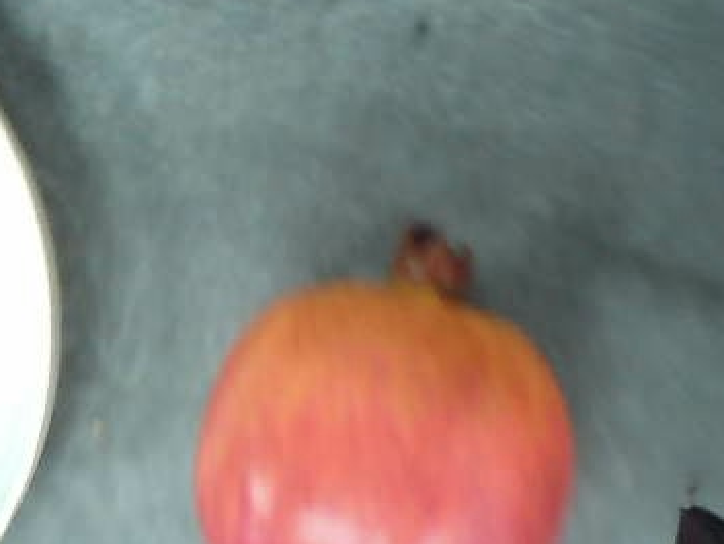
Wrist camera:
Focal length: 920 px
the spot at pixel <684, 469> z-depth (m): 0.21
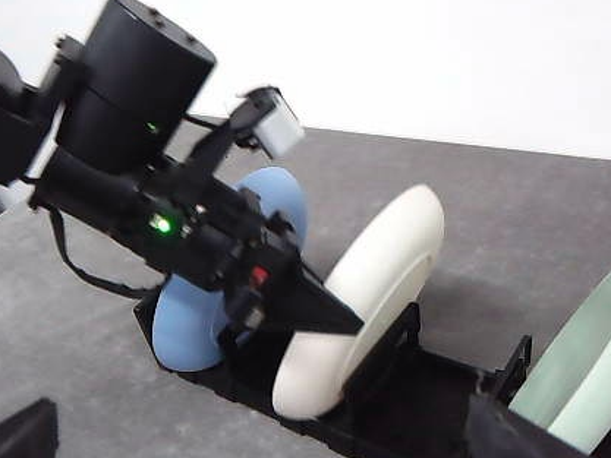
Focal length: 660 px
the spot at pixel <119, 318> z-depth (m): 0.71
